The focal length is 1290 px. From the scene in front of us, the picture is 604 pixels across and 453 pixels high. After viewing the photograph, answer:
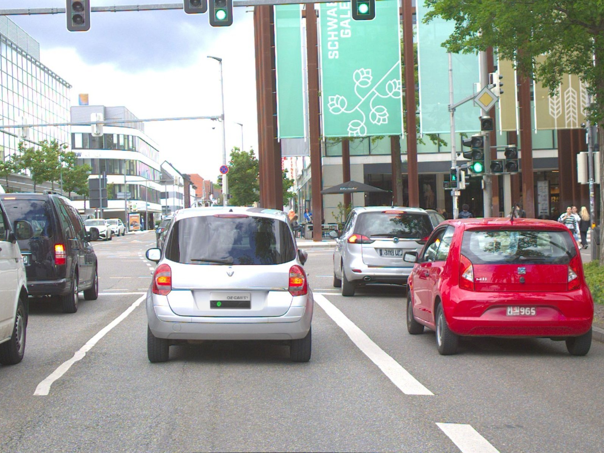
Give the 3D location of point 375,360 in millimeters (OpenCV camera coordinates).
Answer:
(750, 1371, 13313)

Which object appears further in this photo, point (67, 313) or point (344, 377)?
point (67, 313)

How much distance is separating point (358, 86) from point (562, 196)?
25.5 meters

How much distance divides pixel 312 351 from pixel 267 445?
4219mm

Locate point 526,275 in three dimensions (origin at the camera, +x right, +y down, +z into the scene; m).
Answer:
(2.30, 0.49, 13.25)

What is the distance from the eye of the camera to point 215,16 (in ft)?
90.7

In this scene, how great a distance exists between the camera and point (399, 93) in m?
58.3

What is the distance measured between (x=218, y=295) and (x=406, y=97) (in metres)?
46.8

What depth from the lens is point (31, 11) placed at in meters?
27.9

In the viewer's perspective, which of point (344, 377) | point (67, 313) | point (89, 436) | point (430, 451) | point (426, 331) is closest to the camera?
point (430, 451)

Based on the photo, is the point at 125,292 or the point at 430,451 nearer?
the point at 430,451

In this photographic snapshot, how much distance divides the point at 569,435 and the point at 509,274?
4.38 meters

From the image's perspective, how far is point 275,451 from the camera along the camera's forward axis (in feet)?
26.9

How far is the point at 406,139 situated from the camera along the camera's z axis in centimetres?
6431

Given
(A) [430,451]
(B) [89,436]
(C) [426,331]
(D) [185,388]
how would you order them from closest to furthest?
(A) [430,451], (B) [89,436], (D) [185,388], (C) [426,331]

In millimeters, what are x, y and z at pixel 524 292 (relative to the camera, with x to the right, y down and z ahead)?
(2268, 669, 13249)

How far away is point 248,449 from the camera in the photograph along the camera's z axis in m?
8.25

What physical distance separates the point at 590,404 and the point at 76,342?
6.86 metres

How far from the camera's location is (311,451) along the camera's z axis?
823cm

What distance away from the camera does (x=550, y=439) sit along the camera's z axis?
8.93m

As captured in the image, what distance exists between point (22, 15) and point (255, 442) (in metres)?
20.9

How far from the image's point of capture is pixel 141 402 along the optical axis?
10.4 m

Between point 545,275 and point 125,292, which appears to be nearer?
point 545,275
